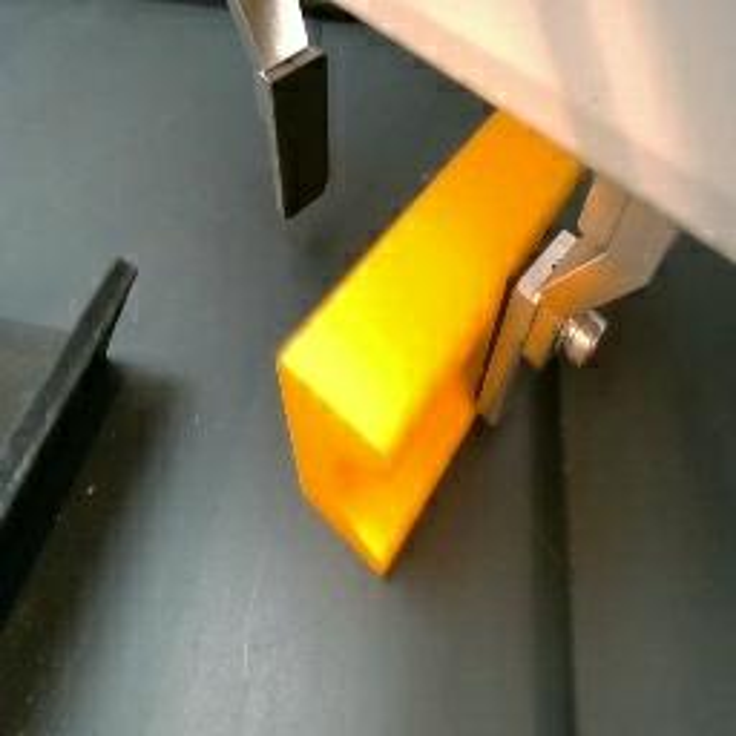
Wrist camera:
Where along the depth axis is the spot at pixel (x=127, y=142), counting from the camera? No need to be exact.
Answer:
Roughly 0.21 m.
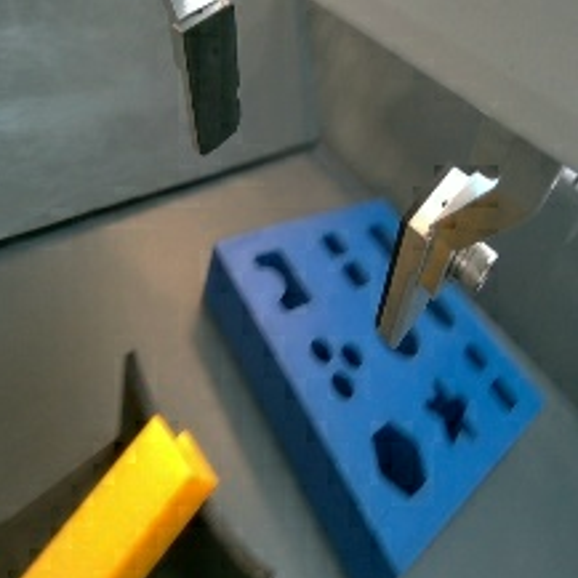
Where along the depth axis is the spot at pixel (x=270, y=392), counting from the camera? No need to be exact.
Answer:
Roughly 0.32 m.
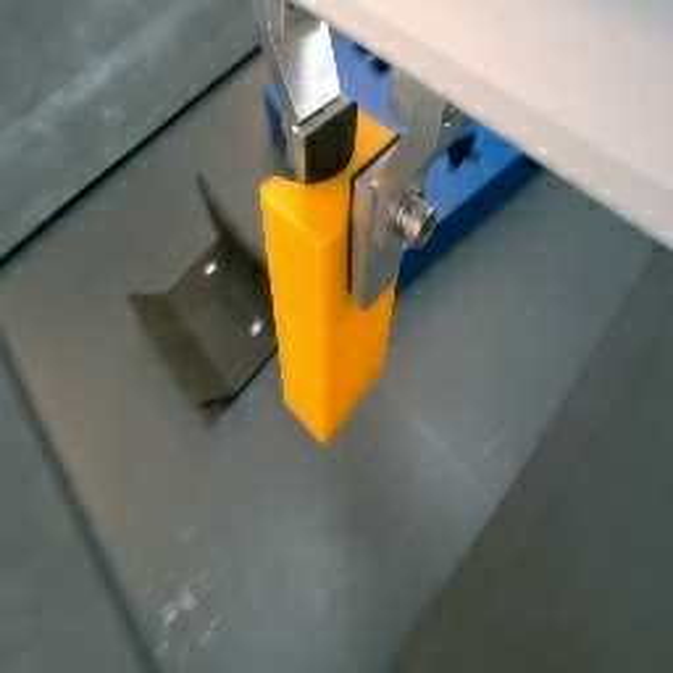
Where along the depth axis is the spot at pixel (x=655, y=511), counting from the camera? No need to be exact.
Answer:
Roughly 0.24 m.
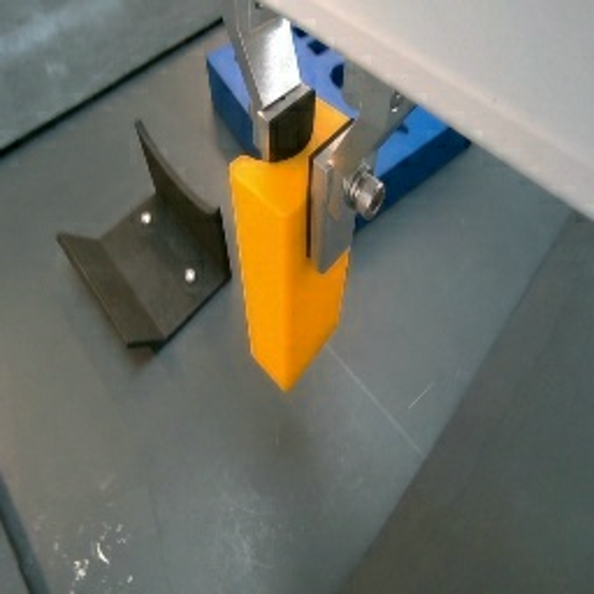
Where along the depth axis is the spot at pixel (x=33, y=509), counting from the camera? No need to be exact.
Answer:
Roughly 0.27 m.
